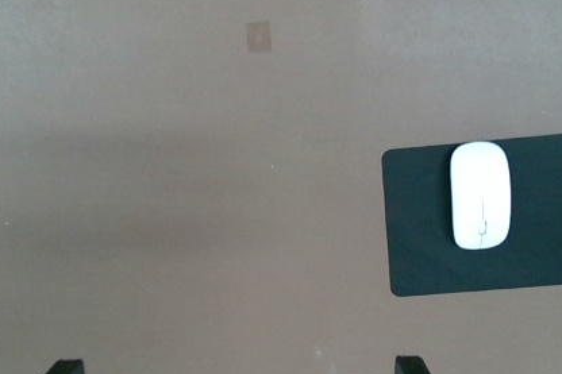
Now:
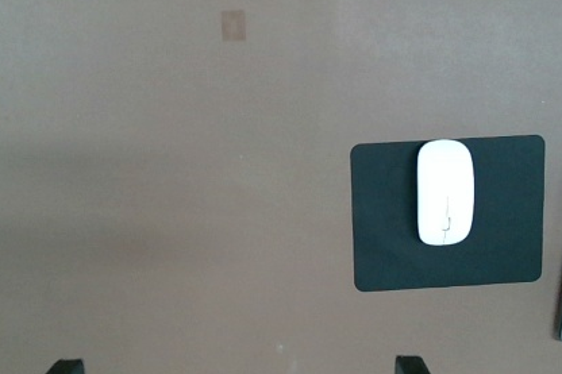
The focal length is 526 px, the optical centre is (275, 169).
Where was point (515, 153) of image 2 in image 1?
[554, 152]
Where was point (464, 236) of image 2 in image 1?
[501, 240]
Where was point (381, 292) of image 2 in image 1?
[418, 297]
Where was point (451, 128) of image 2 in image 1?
[485, 130]
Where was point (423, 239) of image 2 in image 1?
[459, 243]
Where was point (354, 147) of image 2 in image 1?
[385, 153]
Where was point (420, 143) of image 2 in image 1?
[453, 146]
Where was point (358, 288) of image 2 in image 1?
[394, 293]
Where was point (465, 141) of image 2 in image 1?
[500, 142]
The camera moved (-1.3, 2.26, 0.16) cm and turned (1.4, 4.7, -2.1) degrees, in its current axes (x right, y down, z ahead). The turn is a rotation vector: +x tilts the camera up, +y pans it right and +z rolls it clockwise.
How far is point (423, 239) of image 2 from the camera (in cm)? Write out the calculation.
Same point in image 1: (459, 243)
Lens distortion: small
Corrected for the turn = (459, 243) rotated by (-1.4, -4.7, 2.1) degrees = (409, 260)
Disparity in y = 260 - 239 = 21 px
Pixels from centre = 260 - 169 = 91 px
Depth = (focal length * move down - pixels from centre * move ahead) / disparity = (526 * 2.26 - 91 * 0.16) / 21 = (1188.76 - 14.56) / 21 = 1174.2 / 21 = 55.9 cm
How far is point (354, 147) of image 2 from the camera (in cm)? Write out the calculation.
Same point in image 1: (385, 153)
Lens distortion: small
Corrected for the turn = (385, 153) rotated by (-1.4, -4.7, 2.1) degrees = (341, 169)
Disparity in y = 169 - 147 = 22 px
Pixels from centre = 169 - 169 = 0 px
Depth = (focal length * move down - pixels from centre * move ahead) / disparity = (526 * 2.26 - 0 * 0.16) / 22 = (1188.76 - 0) / 22 = 1188.76 / 22 = 54.0 cm
